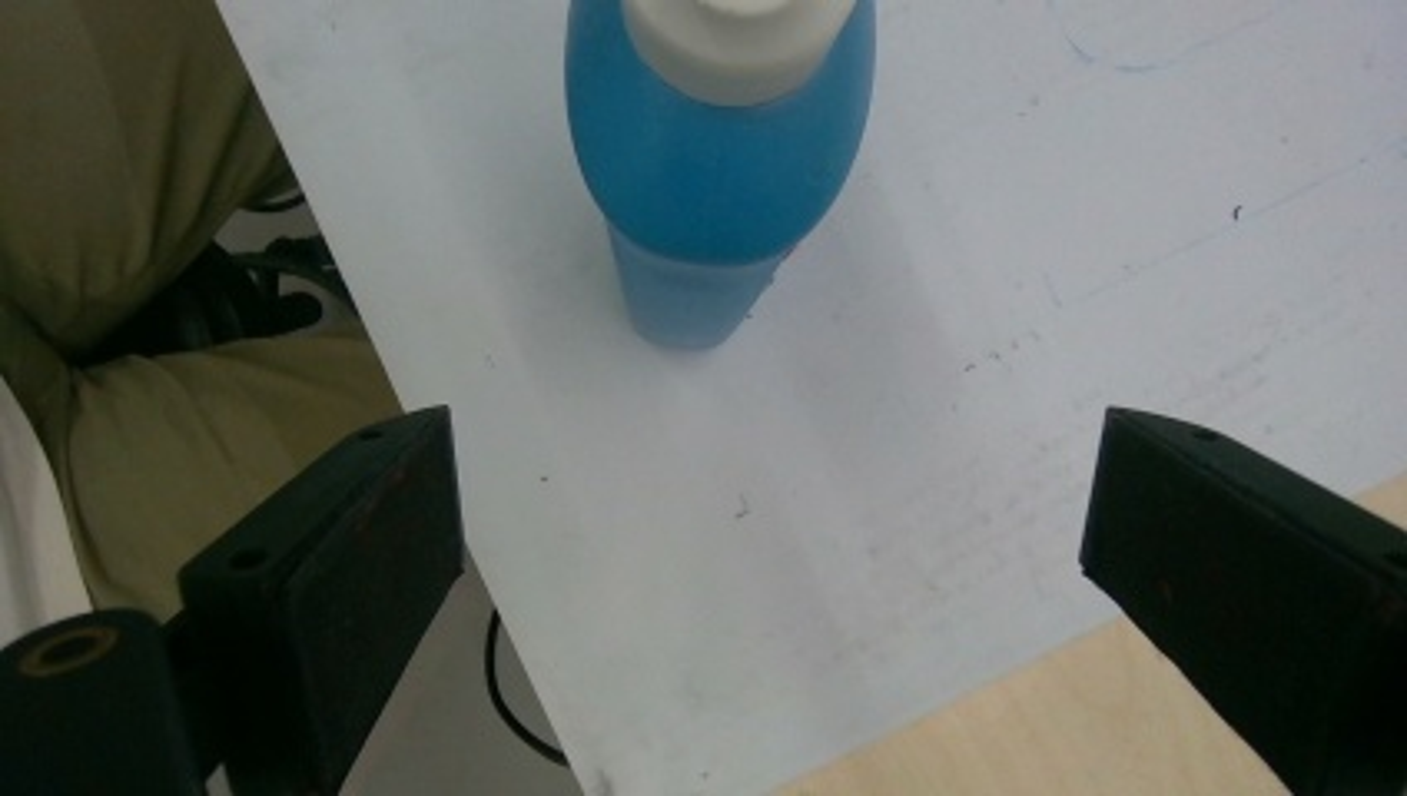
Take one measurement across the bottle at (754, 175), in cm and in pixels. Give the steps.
True size ~ 4.4 cm
Endpoints: (582, 175), (847, 175)
Size in pixels = 847 - 582 = 265 px
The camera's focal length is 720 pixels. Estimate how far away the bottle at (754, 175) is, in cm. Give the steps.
Depth = focal length * true size / size in pixels = 720 * 4.4 / 265 = 12.0 cm
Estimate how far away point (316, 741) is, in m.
0.064
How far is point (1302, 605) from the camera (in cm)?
6.6
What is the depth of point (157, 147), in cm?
40.7
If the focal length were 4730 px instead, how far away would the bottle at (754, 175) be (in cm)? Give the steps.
Depth = focal length * true size / size in pixels = 4730 * 4.4 / 265 = 78.5 cm
